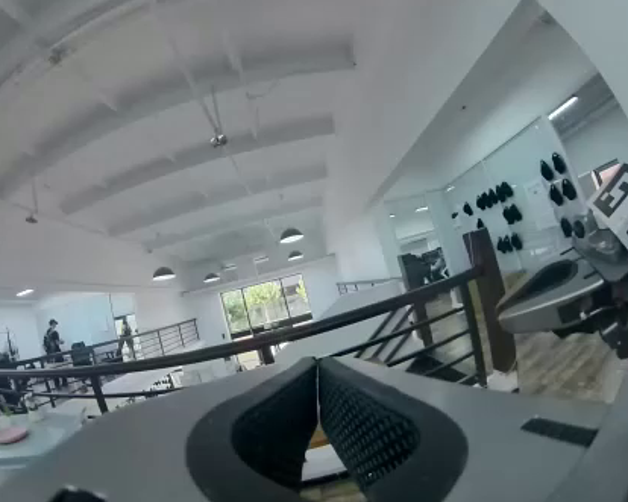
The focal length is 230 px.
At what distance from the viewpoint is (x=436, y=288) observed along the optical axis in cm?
146.7

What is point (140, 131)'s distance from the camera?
2.525m

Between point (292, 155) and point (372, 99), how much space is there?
7.609 ft

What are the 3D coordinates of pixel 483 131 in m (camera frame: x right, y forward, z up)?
(2.501, 2.707, 1.766)

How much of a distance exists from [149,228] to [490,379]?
651.7cm

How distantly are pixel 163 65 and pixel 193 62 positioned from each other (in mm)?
335

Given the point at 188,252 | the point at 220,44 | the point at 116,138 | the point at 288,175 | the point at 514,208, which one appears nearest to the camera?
the point at 220,44

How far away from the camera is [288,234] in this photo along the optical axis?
4.810m

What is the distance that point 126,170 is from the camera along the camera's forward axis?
312.3 cm

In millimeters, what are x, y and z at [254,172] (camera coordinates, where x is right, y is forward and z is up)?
(-1242, 4526, 1640)

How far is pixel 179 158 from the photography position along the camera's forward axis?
343.8 centimetres

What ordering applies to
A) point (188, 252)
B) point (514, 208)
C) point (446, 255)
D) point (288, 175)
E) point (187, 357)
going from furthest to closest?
point (188, 252) → point (288, 175) → point (446, 255) → point (514, 208) → point (187, 357)

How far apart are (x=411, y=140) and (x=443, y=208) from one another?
293.8 cm

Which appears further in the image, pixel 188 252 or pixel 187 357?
pixel 188 252

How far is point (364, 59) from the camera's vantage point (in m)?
2.120

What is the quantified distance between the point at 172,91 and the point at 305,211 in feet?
14.996

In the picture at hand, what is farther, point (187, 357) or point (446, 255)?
point (446, 255)

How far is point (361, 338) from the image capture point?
282.7 cm

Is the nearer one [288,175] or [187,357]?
[187,357]

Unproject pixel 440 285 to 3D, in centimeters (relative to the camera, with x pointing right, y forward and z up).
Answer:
(88.1, 147.3, -24.5)

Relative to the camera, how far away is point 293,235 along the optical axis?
479.3 cm

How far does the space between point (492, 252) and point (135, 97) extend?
12.899ft

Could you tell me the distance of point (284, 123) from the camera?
11.411 ft
